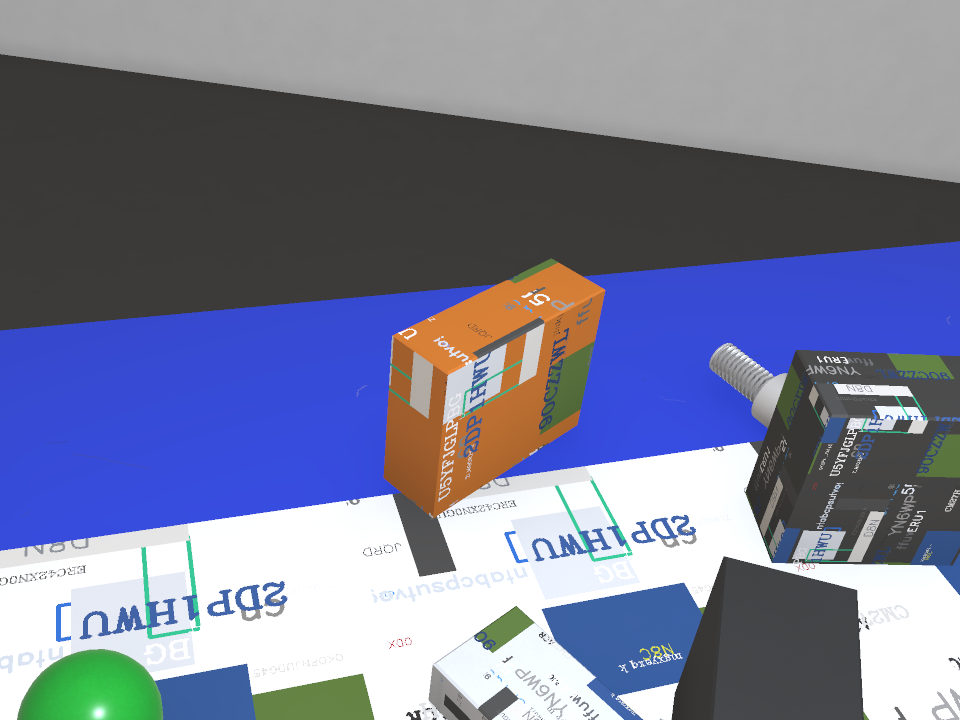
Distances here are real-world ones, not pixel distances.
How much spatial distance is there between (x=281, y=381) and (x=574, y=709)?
0.690ft

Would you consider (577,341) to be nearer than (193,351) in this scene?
Yes

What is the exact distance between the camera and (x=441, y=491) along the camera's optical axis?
39.9 centimetres

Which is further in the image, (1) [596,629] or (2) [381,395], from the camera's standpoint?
(2) [381,395]

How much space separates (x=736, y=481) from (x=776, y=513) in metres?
0.040

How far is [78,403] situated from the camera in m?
0.439

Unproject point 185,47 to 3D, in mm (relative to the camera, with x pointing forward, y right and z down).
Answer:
(2664, -754, -800)

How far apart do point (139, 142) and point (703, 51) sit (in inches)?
53.74

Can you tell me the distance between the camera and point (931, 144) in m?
2.631

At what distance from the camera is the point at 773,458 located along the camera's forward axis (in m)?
0.406

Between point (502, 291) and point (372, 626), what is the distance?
13.5cm

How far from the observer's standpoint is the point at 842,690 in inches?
10.83

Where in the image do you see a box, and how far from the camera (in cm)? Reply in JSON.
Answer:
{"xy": [488, 383], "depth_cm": 38.4}

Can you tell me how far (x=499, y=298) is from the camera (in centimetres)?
40.1

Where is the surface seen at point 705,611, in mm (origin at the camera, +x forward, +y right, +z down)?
(322, 70, 78)

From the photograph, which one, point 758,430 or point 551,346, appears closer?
point 551,346

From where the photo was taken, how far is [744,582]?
0.990 feet

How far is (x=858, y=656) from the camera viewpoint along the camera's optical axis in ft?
0.934
